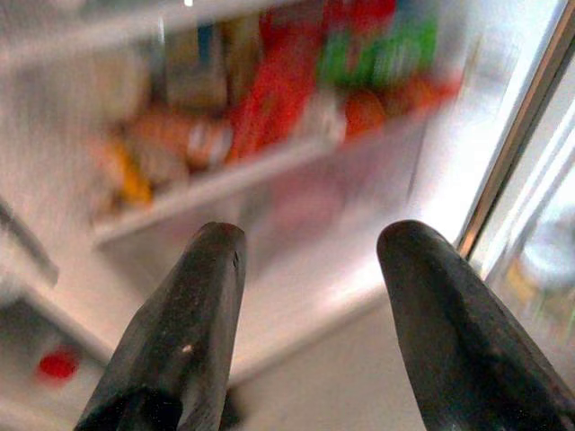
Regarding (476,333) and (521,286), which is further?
(521,286)

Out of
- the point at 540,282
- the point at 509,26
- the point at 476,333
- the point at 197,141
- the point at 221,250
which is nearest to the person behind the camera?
the point at 476,333

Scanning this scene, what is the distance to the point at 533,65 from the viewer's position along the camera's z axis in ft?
1.313

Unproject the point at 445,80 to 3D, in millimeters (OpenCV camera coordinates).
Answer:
(187, -163, 438)

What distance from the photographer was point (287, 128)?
36.8cm

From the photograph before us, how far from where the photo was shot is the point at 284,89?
0.350 meters

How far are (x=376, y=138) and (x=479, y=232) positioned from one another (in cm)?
23.6

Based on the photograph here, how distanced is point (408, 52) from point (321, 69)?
0.113m

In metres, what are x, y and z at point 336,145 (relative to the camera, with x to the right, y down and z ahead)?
(0.049, -0.074, 0.387)

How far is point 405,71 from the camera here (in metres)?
0.408

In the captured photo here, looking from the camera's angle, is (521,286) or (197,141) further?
(521,286)

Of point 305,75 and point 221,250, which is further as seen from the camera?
point 305,75

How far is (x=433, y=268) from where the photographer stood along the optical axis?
0.075 meters

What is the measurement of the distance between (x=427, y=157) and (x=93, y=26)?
39.9cm

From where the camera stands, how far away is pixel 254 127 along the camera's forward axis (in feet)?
1.151

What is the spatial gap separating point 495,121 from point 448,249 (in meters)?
0.454

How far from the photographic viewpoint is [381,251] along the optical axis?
10.3 centimetres

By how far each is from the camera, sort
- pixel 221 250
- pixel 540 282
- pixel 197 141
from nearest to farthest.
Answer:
1. pixel 221 250
2. pixel 197 141
3. pixel 540 282

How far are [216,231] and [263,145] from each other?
28.0cm

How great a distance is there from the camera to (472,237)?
1.806 feet

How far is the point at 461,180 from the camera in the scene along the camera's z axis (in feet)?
1.714

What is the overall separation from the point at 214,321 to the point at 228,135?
0.969ft

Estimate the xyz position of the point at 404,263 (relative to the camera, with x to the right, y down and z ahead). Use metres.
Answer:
(0.027, 0.012, 0.086)
